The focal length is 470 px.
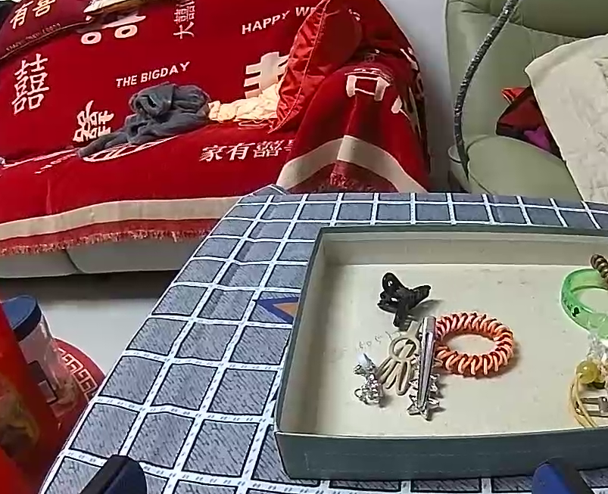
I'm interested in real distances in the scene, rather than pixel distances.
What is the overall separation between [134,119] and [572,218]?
1.326 m

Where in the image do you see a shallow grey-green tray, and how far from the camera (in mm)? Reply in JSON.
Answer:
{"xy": [523, 452], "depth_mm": 179}

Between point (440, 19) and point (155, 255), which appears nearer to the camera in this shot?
point (155, 255)

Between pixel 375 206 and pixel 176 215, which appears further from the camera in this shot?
pixel 176 215

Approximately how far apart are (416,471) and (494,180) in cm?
65.7

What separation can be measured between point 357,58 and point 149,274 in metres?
0.966

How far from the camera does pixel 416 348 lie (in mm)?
270

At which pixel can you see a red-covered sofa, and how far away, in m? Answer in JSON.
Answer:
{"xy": [152, 110], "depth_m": 1.338}

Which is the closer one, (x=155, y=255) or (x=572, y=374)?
(x=572, y=374)

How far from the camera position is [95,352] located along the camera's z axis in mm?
1209

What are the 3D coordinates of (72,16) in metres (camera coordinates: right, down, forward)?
(-0.927, -0.961, 1.552)

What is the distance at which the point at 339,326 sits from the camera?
0.308 meters

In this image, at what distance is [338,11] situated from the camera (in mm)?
1073

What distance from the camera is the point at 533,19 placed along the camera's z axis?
3.709 ft

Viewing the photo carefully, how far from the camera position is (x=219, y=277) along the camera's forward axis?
38.4cm

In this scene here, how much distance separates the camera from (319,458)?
19.6cm

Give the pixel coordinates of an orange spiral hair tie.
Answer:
(476, 344)

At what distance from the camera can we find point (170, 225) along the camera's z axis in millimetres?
1152

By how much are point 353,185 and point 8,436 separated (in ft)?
2.556

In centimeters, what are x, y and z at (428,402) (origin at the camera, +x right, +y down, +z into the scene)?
(6.8, 8.3, 23.6)
